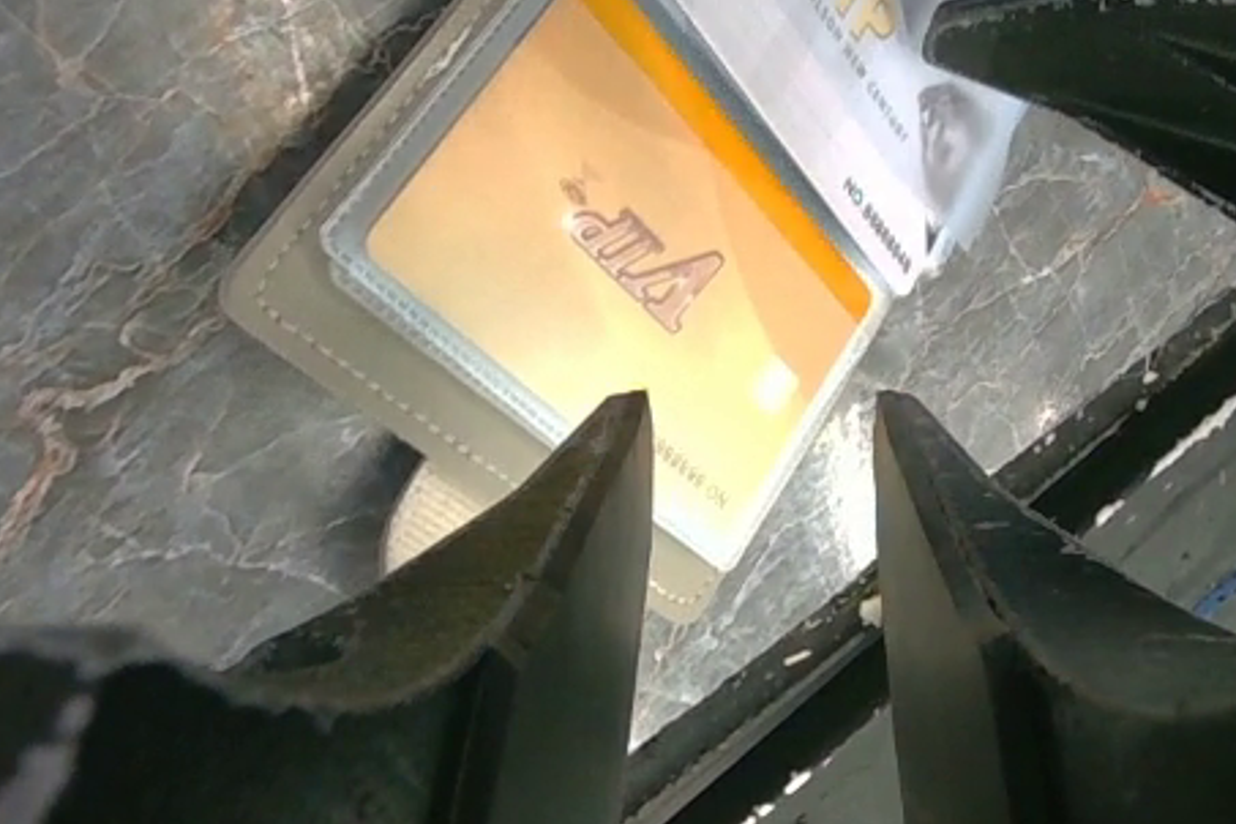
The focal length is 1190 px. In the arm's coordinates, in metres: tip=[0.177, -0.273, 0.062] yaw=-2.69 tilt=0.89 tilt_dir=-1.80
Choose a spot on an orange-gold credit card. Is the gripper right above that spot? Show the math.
Orange-gold credit card: pixel (593, 233)
Spot straight below the gripper: (594, 348)
Error right in the picture ≈ 0.001 m
Error up in the picture ≈ 0.018 m
Picture right, in the arm's axes = (cos(yaw), sin(yaw)) = (cos(-2.69), sin(-2.69)) = (-0.900, -0.436)
Picture up, in the arm's axes = (-sin(yaw), cos(yaw)) = (0.436, -0.900)
Move = error right × picture right + error up × picture up = 0.001 × (-0.900, -0.436) + 0.018 × (0.436, -0.900) = (0.007, -0.017) m
New position = tip + move = (0.177, -0.273) + (0.007, -0.017) = (0.184, -0.290) m
Distance to move = √(0.007² + (-0.017)²) = 0.018 m
Lined up (within 0.02 m)? 0.018 < 0.02, so yes
